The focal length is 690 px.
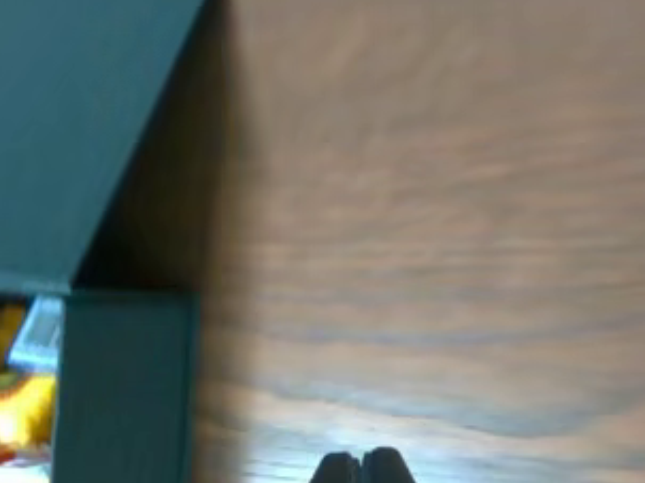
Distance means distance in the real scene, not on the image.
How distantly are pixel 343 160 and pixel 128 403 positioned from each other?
13.7 cm

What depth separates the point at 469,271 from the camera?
0.894ft

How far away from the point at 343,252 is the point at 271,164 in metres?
0.054

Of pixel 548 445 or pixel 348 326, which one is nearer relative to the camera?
pixel 548 445

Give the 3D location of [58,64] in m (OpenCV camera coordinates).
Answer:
(-0.126, -0.085, 0.337)

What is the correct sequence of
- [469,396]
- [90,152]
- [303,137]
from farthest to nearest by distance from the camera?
[303,137] > [90,152] > [469,396]

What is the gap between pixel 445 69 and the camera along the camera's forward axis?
0.284m

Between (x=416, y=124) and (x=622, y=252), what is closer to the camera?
(x=622, y=252)

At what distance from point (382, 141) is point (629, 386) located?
0.137 m

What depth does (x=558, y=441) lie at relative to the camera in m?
0.252

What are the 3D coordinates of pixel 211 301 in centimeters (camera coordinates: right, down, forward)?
(-5.1, 2.8, 32.4)

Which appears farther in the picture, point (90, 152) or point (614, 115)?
point (90, 152)

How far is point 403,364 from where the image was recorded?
28.2 cm

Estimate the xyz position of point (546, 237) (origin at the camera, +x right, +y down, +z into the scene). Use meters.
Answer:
(0.086, -0.002, 0.261)

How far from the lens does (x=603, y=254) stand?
25.1 centimetres

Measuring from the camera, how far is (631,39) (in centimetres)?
25.3

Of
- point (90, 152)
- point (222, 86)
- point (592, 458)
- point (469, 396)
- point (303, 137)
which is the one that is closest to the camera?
point (592, 458)

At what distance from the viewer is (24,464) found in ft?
0.956

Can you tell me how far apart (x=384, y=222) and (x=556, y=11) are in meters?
0.107

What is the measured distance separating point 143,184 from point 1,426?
133mm

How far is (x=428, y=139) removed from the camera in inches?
11.19

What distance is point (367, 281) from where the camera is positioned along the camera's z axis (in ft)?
0.955

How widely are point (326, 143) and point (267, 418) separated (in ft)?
0.408
